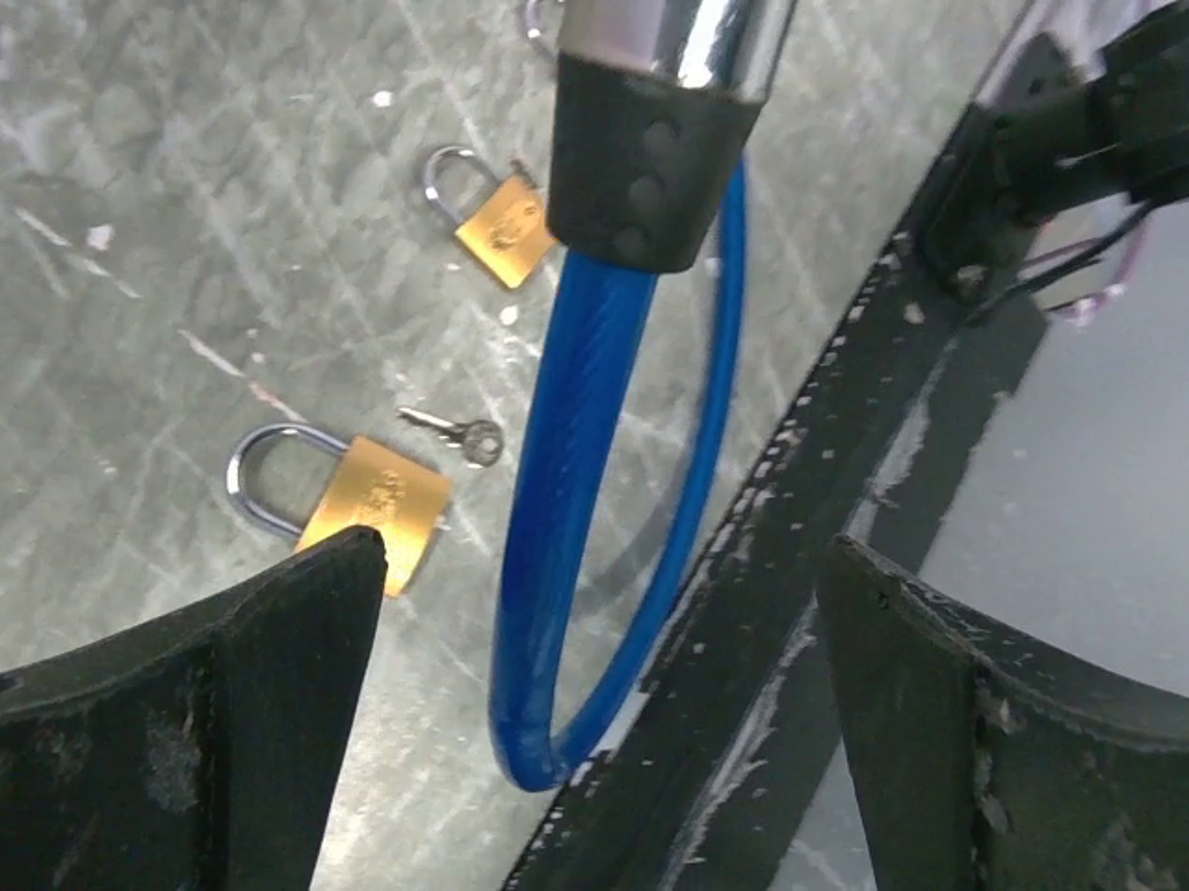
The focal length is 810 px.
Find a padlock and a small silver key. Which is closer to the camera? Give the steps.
Padlock: pixel (385, 492), depth ≈ 28.6 cm
Small silver key: pixel (472, 437), depth ≈ 31.8 cm
Comparison: 28.6 < 31.8
Answer: padlock
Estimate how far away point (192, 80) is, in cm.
27.7
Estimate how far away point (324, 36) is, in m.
0.299
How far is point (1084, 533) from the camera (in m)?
0.500
